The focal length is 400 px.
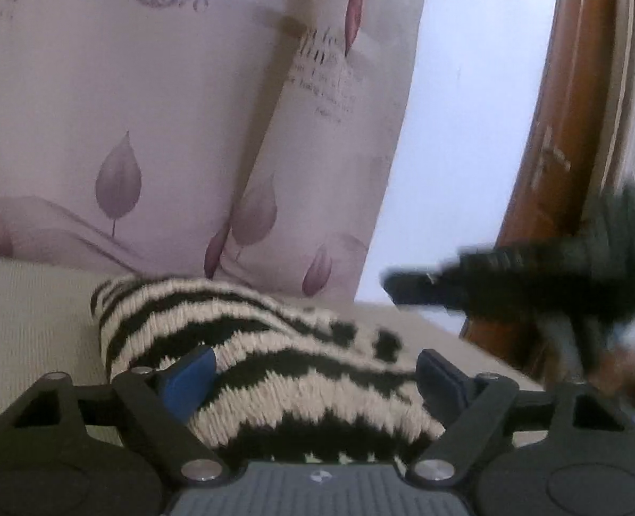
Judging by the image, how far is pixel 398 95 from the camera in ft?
1.840

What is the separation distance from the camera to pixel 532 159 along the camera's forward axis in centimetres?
81.9

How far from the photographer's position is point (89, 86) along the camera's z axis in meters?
0.339

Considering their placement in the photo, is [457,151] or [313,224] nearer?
[313,224]

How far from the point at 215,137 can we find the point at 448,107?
1.395ft

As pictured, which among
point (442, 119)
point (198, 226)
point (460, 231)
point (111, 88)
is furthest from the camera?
point (460, 231)

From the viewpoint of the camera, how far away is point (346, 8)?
394mm

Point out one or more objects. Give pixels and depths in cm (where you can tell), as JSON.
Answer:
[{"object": "small black-and-cream striped knit garment", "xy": [282, 362]}, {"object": "pink leaf-print cushion", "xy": [111, 91], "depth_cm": 35.7}, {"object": "white wall", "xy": [462, 91], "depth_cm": 65.1}]

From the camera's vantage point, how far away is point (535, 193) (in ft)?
2.837

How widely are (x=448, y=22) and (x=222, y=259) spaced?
0.539m

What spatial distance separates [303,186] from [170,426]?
47.0cm

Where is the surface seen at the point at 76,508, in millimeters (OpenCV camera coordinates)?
(-37, 38, 43)

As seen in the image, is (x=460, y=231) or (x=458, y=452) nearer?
(x=458, y=452)

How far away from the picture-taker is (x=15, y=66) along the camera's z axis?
0.864ft

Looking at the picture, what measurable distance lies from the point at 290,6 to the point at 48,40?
28.2 centimetres

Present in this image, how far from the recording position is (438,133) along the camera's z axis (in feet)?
2.165

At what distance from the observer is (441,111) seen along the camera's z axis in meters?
0.643

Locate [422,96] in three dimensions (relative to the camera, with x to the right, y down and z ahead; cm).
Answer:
(17.3, -26.8, 60.3)
